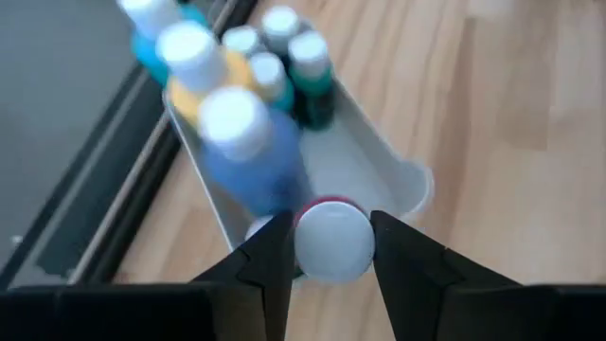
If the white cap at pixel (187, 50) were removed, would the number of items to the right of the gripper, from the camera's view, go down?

no

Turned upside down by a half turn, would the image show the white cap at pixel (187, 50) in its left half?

no

